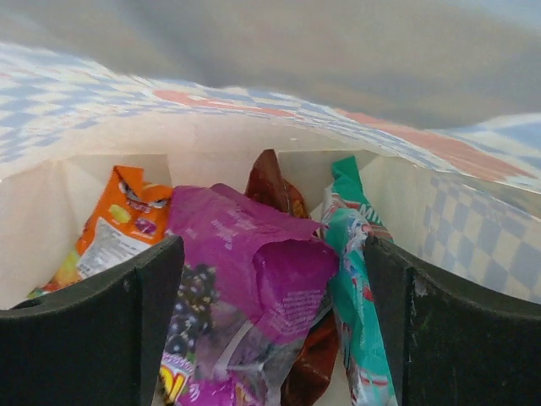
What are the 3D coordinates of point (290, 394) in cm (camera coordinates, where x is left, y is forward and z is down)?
(-1.1, 24.9, 14.2)

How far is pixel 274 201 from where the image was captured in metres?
0.246

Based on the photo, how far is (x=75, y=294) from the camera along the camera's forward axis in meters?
0.083

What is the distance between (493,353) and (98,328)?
8.6 centimetres

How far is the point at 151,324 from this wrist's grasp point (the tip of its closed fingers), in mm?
61

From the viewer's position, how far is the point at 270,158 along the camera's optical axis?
0.826 feet

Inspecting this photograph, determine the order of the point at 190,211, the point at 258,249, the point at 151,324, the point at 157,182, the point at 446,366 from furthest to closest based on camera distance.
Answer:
the point at 157,182, the point at 190,211, the point at 258,249, the point at 151,324, the point at 446,366

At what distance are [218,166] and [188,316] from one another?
12.3cm

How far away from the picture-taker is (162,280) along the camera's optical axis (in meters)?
0.122

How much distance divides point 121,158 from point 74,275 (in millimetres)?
103

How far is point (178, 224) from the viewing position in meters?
0.238

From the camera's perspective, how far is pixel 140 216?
0.840 feet

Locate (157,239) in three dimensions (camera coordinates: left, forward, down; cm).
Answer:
(9.2, 25.8, 2.5)

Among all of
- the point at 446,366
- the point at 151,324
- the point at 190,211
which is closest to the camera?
the point at 446,366

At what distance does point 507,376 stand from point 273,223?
166 millimetres

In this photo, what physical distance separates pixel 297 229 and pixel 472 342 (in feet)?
0.494

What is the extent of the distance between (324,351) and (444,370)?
0.655 ft

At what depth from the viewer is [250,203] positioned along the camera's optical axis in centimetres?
23.9

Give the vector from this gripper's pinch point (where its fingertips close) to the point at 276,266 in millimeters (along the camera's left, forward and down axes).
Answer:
(-2, 54, 20)

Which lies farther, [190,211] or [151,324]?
[190,211]

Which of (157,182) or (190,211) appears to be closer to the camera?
(190,211)

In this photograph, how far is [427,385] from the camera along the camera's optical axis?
8.9 centimetres

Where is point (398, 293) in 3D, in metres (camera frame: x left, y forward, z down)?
(-0.040, 0.109, 0.028)

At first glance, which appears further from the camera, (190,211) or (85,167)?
(85,167)

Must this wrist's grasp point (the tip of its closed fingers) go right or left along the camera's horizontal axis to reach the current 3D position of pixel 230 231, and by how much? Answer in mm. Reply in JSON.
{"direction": "left", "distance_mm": 28}

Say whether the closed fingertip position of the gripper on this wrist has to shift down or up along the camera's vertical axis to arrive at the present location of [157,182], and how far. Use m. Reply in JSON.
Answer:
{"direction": "up", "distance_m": 0.038}

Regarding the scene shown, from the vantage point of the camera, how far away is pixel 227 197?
0.241 meters
